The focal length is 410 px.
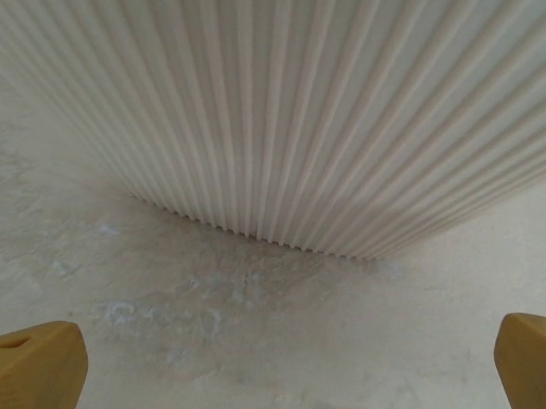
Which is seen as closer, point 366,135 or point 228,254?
point 366,135

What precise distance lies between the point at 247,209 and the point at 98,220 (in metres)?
0.081

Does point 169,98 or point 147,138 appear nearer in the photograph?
point 169,98

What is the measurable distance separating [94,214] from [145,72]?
12.3 cm

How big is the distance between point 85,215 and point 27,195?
0.029 metres

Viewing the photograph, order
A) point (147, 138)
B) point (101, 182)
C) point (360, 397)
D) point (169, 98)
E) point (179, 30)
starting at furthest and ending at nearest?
point (101, 182) → point (360, 397) → point (147, 138) → point (169, 98) → point (179, 30)

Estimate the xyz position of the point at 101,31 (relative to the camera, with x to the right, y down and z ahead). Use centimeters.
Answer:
(-3.3, -3.3, 7.8)

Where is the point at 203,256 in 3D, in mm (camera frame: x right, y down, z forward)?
(-31, 23, 189)

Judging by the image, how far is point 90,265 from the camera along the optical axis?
0.184 m

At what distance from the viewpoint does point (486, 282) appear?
193 mm

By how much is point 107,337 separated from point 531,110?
0.555 feet

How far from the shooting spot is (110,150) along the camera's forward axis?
0.457 ft

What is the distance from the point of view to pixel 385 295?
0.188 metres

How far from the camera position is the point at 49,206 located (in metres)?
0.192

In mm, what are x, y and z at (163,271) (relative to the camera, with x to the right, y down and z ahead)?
(-48, 30, 185)

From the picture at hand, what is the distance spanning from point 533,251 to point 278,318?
0.131m

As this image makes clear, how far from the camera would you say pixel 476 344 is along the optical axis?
0.183m

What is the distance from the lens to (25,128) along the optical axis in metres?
0.204

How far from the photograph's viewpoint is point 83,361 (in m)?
0.097

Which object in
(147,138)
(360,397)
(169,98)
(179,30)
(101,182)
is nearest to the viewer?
(179,30)

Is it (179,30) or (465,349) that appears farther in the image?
(465,349)

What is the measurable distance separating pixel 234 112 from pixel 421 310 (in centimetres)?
13.9

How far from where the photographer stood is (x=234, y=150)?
0.357 ft
